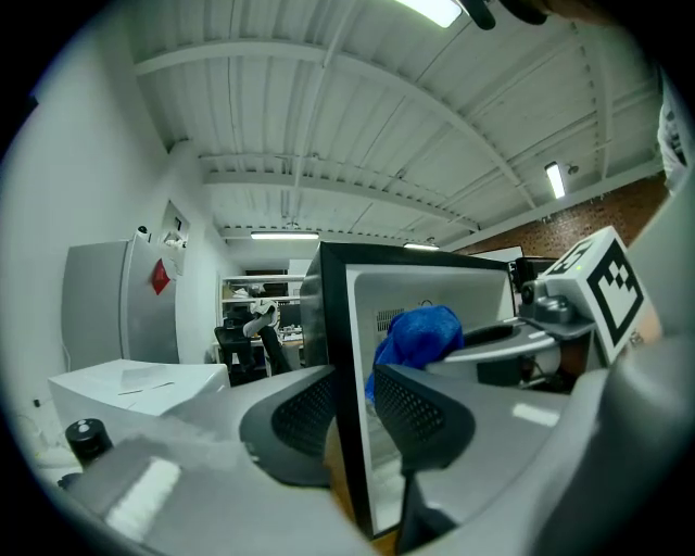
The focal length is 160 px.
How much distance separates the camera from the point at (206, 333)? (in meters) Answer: 2.006
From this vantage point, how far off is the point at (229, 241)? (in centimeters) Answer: 327.4
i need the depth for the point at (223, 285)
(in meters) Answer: 2.749
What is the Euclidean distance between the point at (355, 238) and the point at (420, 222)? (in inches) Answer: 61.7
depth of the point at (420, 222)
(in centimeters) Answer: 336.0
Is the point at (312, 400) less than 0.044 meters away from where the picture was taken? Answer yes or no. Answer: no
